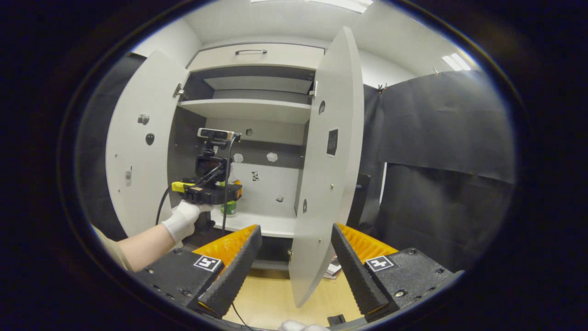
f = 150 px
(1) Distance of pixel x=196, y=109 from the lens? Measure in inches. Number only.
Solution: 16.8
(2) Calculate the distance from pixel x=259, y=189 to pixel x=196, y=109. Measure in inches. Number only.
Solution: 19.6
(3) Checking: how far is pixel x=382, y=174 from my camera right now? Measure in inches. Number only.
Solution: 38.6
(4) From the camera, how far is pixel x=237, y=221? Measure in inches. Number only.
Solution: 19.1
